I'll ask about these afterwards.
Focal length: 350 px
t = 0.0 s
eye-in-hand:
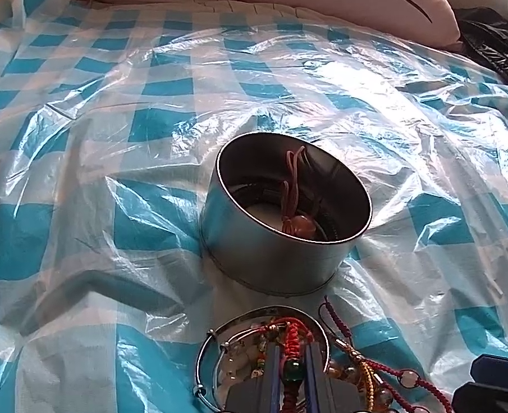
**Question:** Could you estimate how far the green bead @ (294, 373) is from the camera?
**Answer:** It's roughly 11.1 centimetres from the lens.

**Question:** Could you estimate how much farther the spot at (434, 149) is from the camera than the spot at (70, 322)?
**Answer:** Just about 18.8 centimetres.

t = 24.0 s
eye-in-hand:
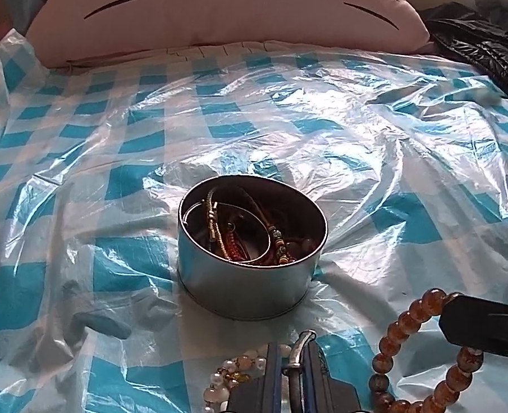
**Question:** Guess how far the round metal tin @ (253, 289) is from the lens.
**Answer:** 19.9 centimetres or so.

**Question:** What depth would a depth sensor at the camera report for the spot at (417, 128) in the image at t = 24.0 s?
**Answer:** The camera is 50.0 centimetres from the spot at (417, 128) in the image at t = 24.0 s.

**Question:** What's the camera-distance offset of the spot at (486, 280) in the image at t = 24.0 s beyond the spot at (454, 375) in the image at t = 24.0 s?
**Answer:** Around 11.8 centimetres, I think.

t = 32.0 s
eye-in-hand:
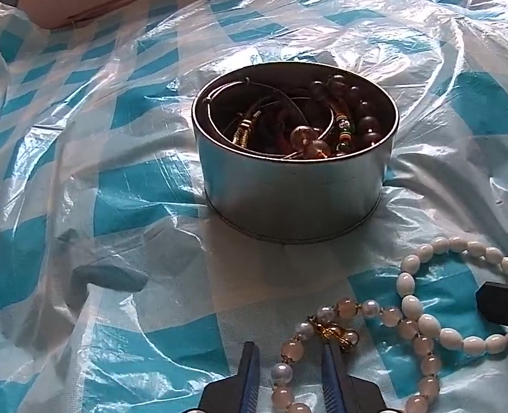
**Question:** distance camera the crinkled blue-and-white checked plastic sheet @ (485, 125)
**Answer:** Maybe 17.6 centimetres.

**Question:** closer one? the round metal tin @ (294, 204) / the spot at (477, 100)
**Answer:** Pretty sure it's the round metal tin @ (294, 204).

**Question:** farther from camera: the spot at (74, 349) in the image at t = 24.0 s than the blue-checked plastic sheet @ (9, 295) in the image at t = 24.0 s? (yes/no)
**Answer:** No

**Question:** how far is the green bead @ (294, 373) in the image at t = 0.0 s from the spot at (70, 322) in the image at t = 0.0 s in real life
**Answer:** Close to 11.4 centimetres.

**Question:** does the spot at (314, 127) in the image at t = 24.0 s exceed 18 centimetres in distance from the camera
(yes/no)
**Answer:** Yes

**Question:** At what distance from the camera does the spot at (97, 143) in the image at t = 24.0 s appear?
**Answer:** I'd estimate 42.2 centimetres.

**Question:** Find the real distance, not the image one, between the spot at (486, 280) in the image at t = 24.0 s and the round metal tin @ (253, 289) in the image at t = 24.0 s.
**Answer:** Estimated: 18.9 centimetres.

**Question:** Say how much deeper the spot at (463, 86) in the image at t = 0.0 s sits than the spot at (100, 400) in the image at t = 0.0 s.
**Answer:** Roughly 48.6 centimetres.

